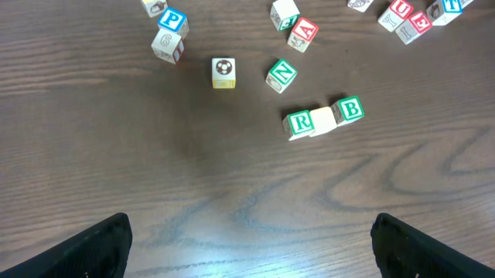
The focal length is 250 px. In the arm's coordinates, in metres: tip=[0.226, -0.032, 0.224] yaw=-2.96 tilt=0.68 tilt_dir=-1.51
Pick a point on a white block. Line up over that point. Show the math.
White block: pixel (167, 45)
Spot straight below the gripper: (229, 205)
Gap right in the image ≈ -0.087 m
Gap up in the image ≈ 0.200 m
Image right, in the arm's axes = (cos(yaw), sin(yaw)) = (cos(-2.96), sin(-2.96)) = (-0.984, -0.181)
Image up, in the arm's axes = (-sin(yaw), cos(yaw)) = (0.181, -0.984)
Move = gap right * image right + gap up * image up = -0.087 * (-0.984, -0.181) + 0.200 * (0.181, -0.984) = (0.122, -0.181) m
New position = tip + move = (0.226, -0.032) + (0.122, -0.181) = (0.348, -0.213) m
Length of the move = sqrt(0.122^2 + (-0.181)^2) = 0.218 m
Lined up before moving (within 0.02 m)? 0.218 >= 0.02, so no
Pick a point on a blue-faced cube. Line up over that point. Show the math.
Blue-faced cube: pixel (172, 22)
Spot straight below the gripper: (229, 205)
Gap right in the image ≈ -0.083 m
Gap up in the image ≈ 0.235 m
Image right, in the arm's axes = (cos(yaw), sin(yaw)) = (cos(-2.96), sin(-2.96)) = (-0.984, -0.181)
Image up, in the arm's axes = (-sin(yaw), cos(yaw)) = (0.181, -0.984)
Move = gap right * image right + gap up * image up = -0.083 * (-0.984, -0.181) + 0.235 * (0.181, -0.984) = (0.124, -0.216) m
New position = tip + move = (0.226, -0.032) + (0.124, -0.216) = (0.350, -0.248) m
Length of the move = sqrt(0.124^2 + (-0.216)^2) = 0.249 m
Lined up before moving (within 0.02 m)? 0.249 >= 0.02, so no
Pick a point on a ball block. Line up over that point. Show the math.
Ball block: pixel (222, 64)
Spot straight below the gripper: (229, 205)
Gap right in the image ≈ -0.015 m
Gap up in the image ≈ 0.178 m
Image right, in the arm's axes = (cos(yaw), sin(yaw)) = (cos(-2.96), sin(-2.96)) = (-0.984, -0.181)
Image up, in the arm's axes = (-sin(yaw), cos(yaw)) = (0.181, -0.984)
Move = gap right * image right + gap up * image up = -0.015 * (-0.984, -0.181) + 0.178 * (0.181, -0.984) = (0.047, -0.172) m
New position = tip + move = (0.226, -0.032) + (0.047, -0.172) = (0.273, -0.204) m
Length of the move = sqrt(0.047^2 + (-0.172)^2) = 0.178 m
Lined up before moving (within 0.02 m)? 0.178 >= 0.02, so no
